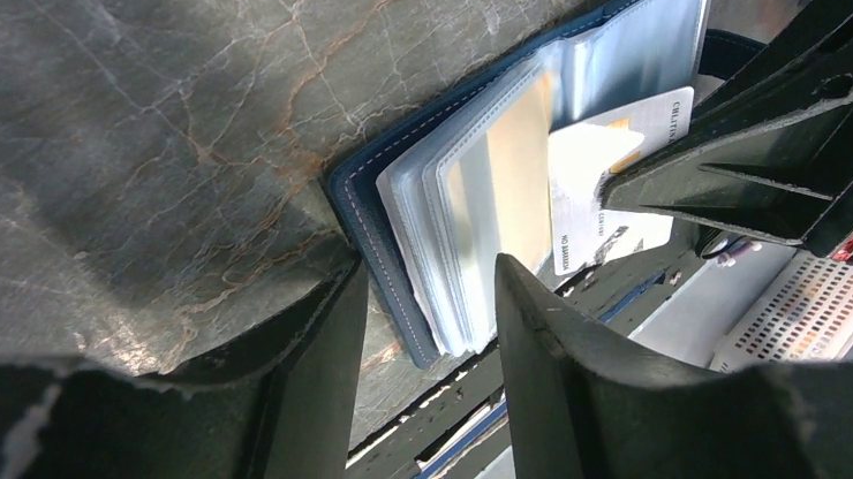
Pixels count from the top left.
**Question:** A box must be placed so both the wallet seen at x=730, y=50 and the white credit card seen at x=597, y=236 are to its right in the image. Which one should it sit just beside, the white credit card seen at x=597, y=236 or the wallet seen at x=730, y=50?
**Answer:** The white credit card.

**Question:** Which way does the white credit card seen at x=597, y=236 slide in the picture if it's pulled toward the wallet seen at x=730, y=50, right or left?
**Answer:** Right.

